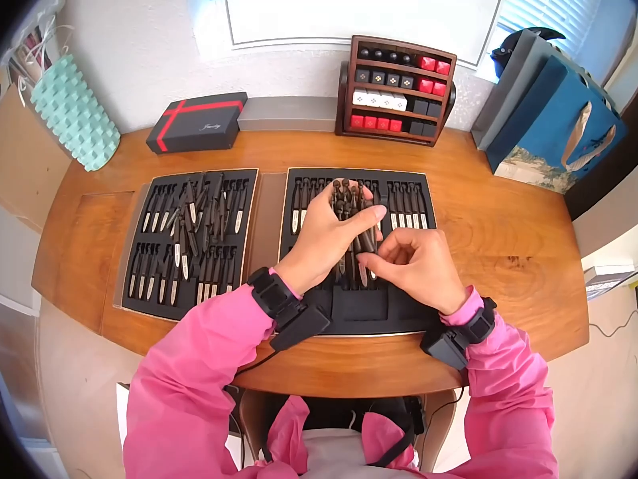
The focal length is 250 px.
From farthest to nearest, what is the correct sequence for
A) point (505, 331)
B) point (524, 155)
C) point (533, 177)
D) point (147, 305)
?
point (533, 177) → point (524, 155) → point (147, 305) → point (505, 331)

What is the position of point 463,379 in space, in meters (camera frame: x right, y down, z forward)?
(0.202, 0.204, 0.266)

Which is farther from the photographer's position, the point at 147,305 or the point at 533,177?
the point at 533,177

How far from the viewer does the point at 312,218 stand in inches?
10.26

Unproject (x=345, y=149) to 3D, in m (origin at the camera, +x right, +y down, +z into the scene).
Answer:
(0.046, -0.158, 0.412)

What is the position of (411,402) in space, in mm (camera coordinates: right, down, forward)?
(224, 414, 485)

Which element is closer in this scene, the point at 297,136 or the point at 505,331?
the point at 505,331

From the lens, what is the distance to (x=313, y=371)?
0.909 ft

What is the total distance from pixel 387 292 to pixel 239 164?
0.316m

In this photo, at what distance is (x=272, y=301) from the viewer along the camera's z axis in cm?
23.7

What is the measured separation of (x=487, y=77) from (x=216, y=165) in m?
0.556

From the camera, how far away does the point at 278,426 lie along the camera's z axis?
0.372 metres

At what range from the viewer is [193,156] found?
1.363ft

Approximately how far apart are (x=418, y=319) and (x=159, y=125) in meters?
0.577

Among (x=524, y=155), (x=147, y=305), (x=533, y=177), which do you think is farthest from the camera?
(x=533, y=177)

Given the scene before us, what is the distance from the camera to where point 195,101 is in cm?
41.2

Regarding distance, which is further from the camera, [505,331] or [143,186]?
[143,186]

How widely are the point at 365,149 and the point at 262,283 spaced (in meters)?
0.303

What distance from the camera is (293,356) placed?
0.284 meters

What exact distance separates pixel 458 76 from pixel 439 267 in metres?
0.360

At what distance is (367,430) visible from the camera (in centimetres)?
35.0

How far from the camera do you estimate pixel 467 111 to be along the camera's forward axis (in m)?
0.388

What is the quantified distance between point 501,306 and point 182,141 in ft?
2.060
